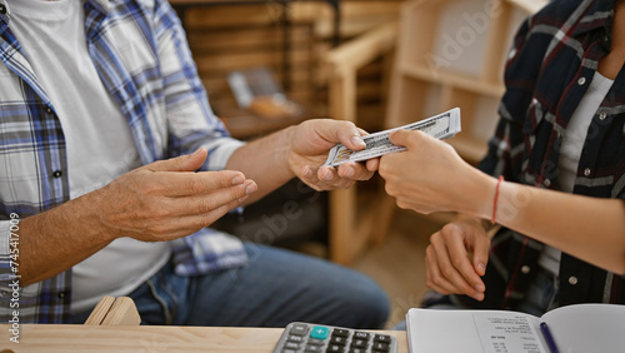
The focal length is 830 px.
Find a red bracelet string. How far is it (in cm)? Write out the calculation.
Location: (496, 199)
Opposite edges: (493, 223), (500, 175)
Apparent size = √((500 − 493)² + (223 − 175)²) = 49 px
True size ≈ 4.9 cm
Depth = focal length × true size ÷ apparent size = 830 × 4.9 ÷ 49 = 83.0 cm
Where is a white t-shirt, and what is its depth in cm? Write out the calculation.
Location: (574, 152)
Opposite edges: (546, 269), (596, 74)
Apparent size = √((596 − 546)² + (269 − 74)²) = 201 px
True size ≈ 24.2 cm
Depth = focal length × true size ÷ apparent size = 830 × 24.2 ÷ 201 = 99.9 cm
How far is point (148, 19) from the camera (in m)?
1.127
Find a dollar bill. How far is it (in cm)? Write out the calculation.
Location: (386, 147)
Opposite edges: (325, 162), (459, 118)
Apparent size = √((459 − 325)² + (162 − 118)²) = 141 px
True size ≈ 15.7 cm
Depth = focal length × true size ÷ apparent size = 830 × 15.7 ÷ 141 = 92.4 cm
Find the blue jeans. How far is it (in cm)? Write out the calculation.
Location: (263, 296)
Opposite edges: (73, 318), (383, 293)
Apparent size = √((383 − 73)² + (318 − 293)²) = 311 px
True size ≈ 45.1 cm
Depth = focal length × true size ÷ apparent size = 830 × 45.1 ÷ 311 = 120.4 cm
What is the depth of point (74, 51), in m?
1.054
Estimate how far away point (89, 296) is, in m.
1.077
